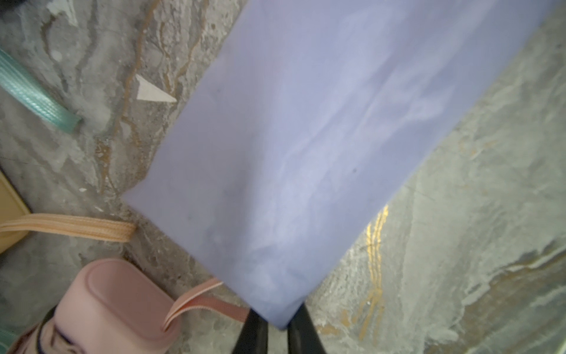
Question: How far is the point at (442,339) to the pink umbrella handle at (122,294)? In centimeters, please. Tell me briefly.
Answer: 16.1 cm

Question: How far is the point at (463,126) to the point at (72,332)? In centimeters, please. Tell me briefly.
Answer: 18.6 cm

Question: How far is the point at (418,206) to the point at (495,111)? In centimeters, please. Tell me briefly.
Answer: 4.7 cm

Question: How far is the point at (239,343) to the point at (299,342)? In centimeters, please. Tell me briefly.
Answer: 1.9 cm

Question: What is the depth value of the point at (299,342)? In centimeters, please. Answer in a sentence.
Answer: That's 6.1 cm.

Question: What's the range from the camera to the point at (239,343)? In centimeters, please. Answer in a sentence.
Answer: It's about 6.3 cm away.

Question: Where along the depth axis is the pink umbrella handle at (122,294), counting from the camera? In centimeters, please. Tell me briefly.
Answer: Somewhere near 9.2 cm.

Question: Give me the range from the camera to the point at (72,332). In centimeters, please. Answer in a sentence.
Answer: I'd say 8.5 cm.

